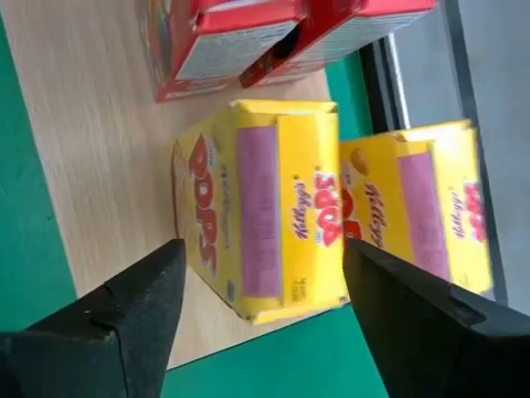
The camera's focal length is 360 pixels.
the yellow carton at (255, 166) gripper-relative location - 0.6 centimeters left, 2.4 centimeters up, 1.5 centimeters forward
